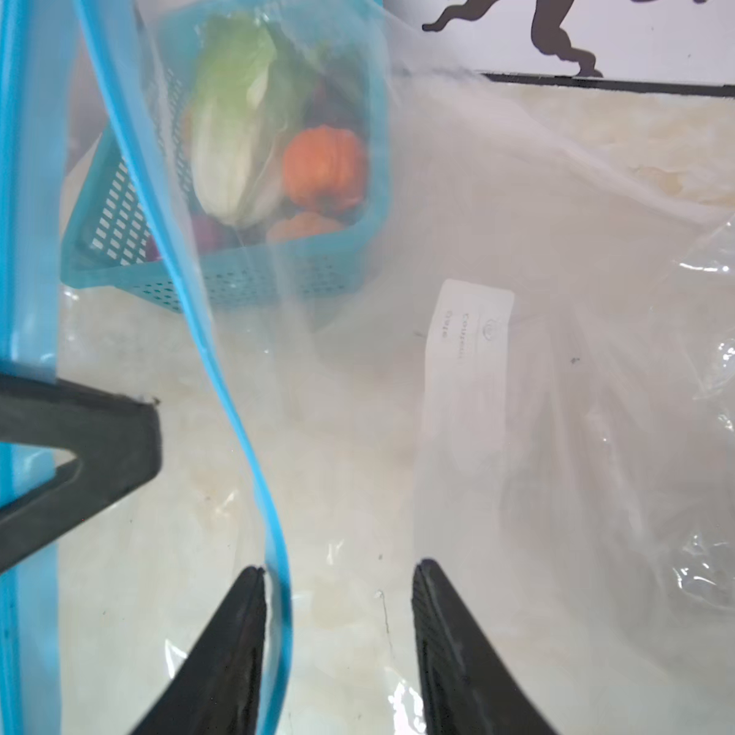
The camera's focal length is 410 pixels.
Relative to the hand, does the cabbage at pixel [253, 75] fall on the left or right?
Left, judging by the image.
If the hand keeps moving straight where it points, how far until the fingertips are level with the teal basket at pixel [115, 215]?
32 centimeters forward.
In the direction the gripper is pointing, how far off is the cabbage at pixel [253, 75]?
About 37 centimeters, forward only.
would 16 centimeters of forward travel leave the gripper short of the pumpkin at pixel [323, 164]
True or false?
True
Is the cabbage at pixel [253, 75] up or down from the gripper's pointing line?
In the gripper's own frame, pointing straight at the cabbage at pixel [253, 75] requires the gripper to move up.
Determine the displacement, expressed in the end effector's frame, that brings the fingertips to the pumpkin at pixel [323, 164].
You'd move 1 centimeter left, 6 centimeters up and 31 centimeters forward.
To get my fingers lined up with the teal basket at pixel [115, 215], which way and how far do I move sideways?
My estimate is 19 centimeters left.
